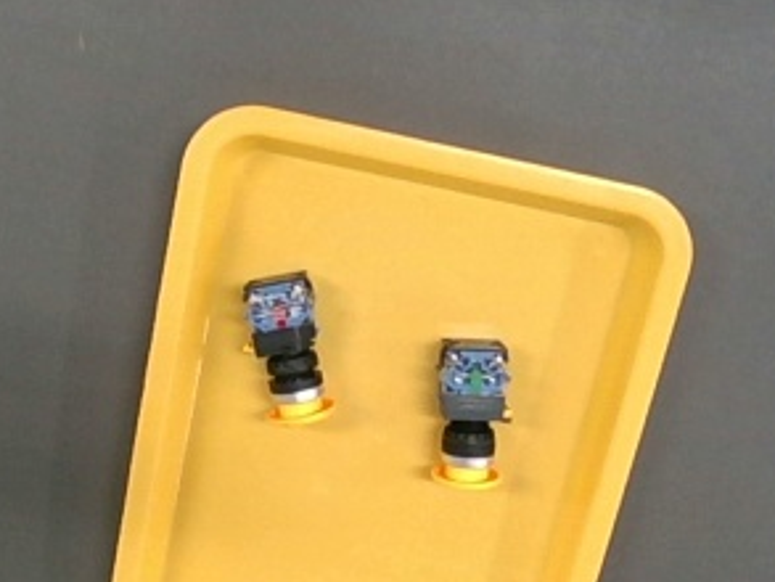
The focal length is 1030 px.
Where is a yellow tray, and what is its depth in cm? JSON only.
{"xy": [297, 572], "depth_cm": 60.3}
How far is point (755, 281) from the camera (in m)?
0.553
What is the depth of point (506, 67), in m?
0.529
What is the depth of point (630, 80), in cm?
52.9
